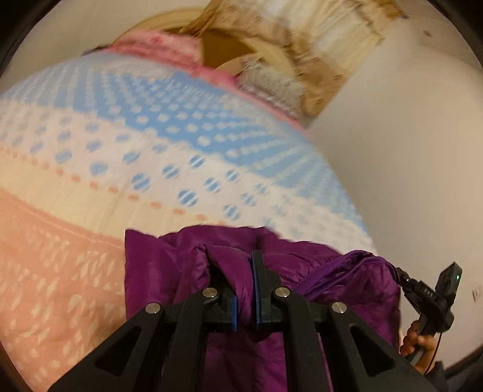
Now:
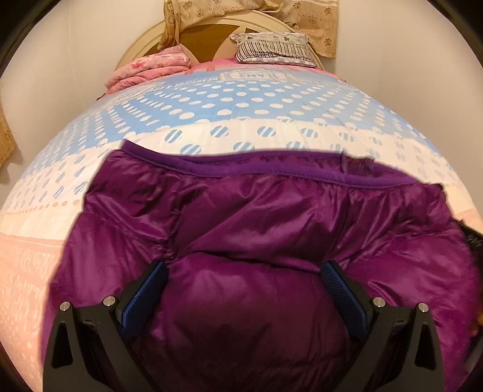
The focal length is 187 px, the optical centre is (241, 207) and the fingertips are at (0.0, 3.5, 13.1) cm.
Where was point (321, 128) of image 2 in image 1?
[294, 199]
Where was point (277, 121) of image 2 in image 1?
[269, 182]
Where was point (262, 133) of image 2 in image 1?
[259, 190]
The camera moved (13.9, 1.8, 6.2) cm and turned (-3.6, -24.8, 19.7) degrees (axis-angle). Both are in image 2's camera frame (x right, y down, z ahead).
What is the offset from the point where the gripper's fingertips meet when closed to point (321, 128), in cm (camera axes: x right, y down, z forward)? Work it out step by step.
Same point in image 1: (294, 199)
Lens distortion: too large to triangulate
Depth ≈ 28.0 cm
Right of the camera ≈ 13.7 cm
Down from the camera ≈ -13.5 cm
Offset = (right, down, depth) − fingertips = (13.7, -13.5, 28.0) − (0.0, 3.5, 13.1) = (13.7, -17.0, 14.9) cm
Is that point where the fingertips would close? no
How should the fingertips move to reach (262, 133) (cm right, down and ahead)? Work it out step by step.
Same point in image 1: (259, 190)
Lens distortion: small
Without the rotation = (259, 190) rotated by (3.6, 24.8, -19.7) degrees = (338, 154)
Shift in x = 338 − 262 = 76 px
Pixels from centre = 338 − 241 = 97 px
Depth = (focal length × move right − pixels from centre × move ahead) ÷ shift = (187 × 13.9 − 97 × 6.2) ÷ 76 = (2599.3 − 601.4) ÷ 76 = 1997.9 ÷ 76 = 26.3 cm
Right of the camera ≈ 3.1 cm
Down from the camera ≈ -11.0 cm
Offset = (right, down, depth) − fingertips = (3.1, -11.0, 26.3) − (0.0, 3.5, 13.1) = (3.1, -14.5, 13.2) cm
Is that point where the fingertips would close? no
